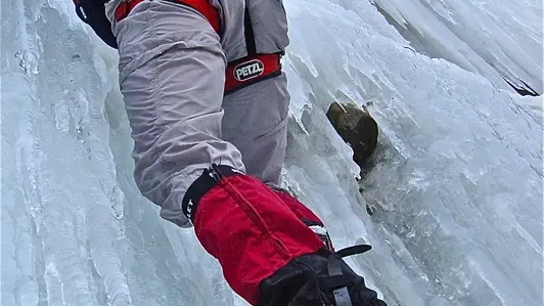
closest to lens, the brown rock or the red strap at (252, 71) - The red strap.
real distance the surface at (474, 242) to the red strap at (252, 71) - 3.4 feet.
the surface at (338, 103) range from camera - 11.8 feet.
camera-to-surface at (389, 49) distance - 12.7 feet.
range to the surface at (505, 140) - 11.8 feet.
depth to the surface at (474, 242) - 10.8 feet.
the brown rock at (355, 129) to the surface at (338, 103) dist - 0.3 feet.
